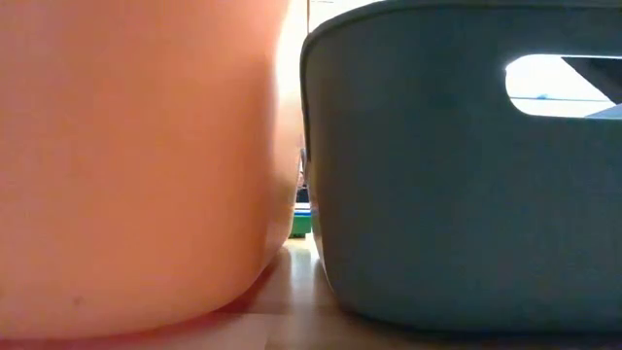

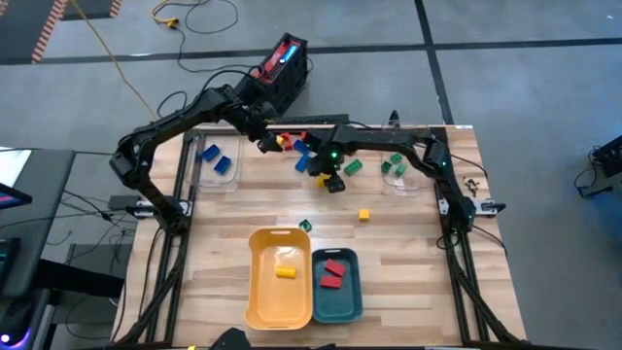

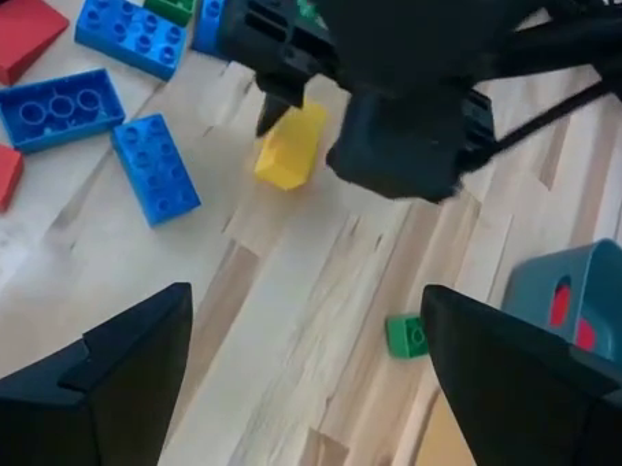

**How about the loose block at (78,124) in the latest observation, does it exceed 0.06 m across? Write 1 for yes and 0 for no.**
0

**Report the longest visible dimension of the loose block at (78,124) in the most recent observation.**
roughly 0.06 m

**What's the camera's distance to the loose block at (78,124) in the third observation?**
roughly 0.26 m

